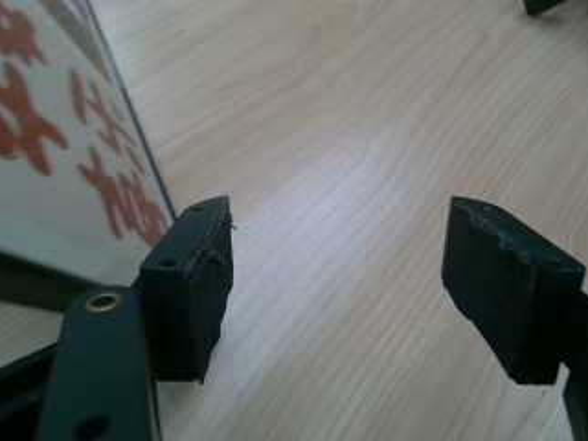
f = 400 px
**Question:** Estimate the distance from the camera to point column 195, row 282. Answer in a sentence.
**Answer:** From the look of it, point column 195, row 282 is 7.5 cm from the camera.

**Question:** Please tell me the depth of point column 322, row 204 as seen from the camera. Answer in a sentence.
**Answer:** The camera is separated from point column 322, row 204 by 21.4 cm.

**Question:** Camera distance of point column 302, row 234? Answer in a sentence.
**Answer:** Measured from the camera, point column 302, row 234 is 20.5 cm away.

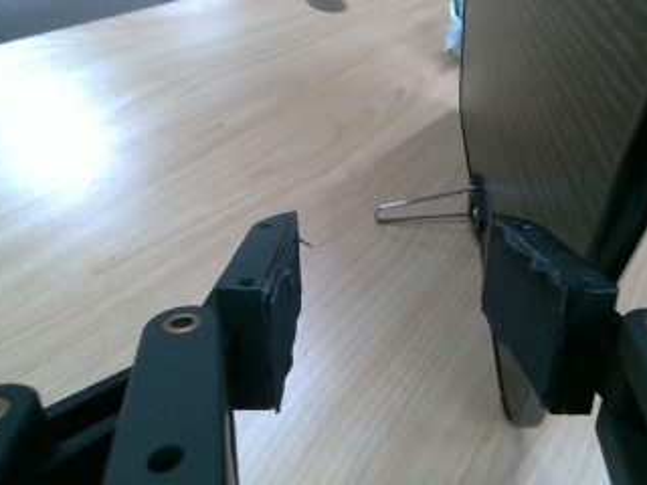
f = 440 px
**Question:** Estimate the distance from the camera to point column 247, row 130. Answer in a sentence.
**Answer:** From the look of it, point column 247, row 130 is 34.4 cm from the camera.

**Question:** Please tell me the depth of point column 314, row 67 as seen from the camera. Answer in a sentence.
**Answer:** The camera is separated from point column 314, row 67 by 41.7 cm.

**Question:** Camera distance of point column 25, row 180? Answer in a sentence.
**Answer:** Measured from the camera, point column 25, row 180 is 28.4 cm away.

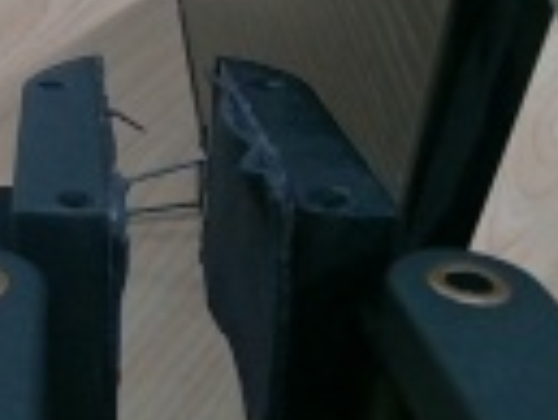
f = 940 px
**Question:** Estimate the distance from the camera to point column 417, row 101. Answer in a sentence.
**Answer:** From the look of it, point column 417, row 101 is 10.3 cm from the camera.

**Question:** Please tell me the depth of point column 2, row 10 as seen from the camera. Answer in a sentence.
**Answer:** The camera is separated from point column 2, row 10 by 40.1 cm.

**Question:** Camera distance of point column 97, row 300? Answer in a sentence.
**Answer:** Measured from the camera, point column 97, row 300 is 8.1 cm away.

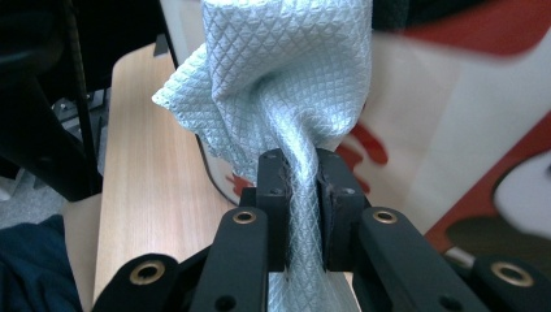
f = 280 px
**Question:** Estimate the distance from the camera to point column 212, row 90. Answer in a sentence.
**Answer:** From the look of it, point column 212, row 90 is 9.0 cm from the camera.

**Question:** Please tell me the depth of point column 351, row 238 as seen from the camera. Answer in a sentence.
**Answer:** The camera is separated from point column 351, row 238 by 7.7 cm.

**Question:** Camera distance of point column 161, row 156? Answer in a sentence.
**Answer:** Measured from the camera, point column 161, row 156 is 28.0 cm away.

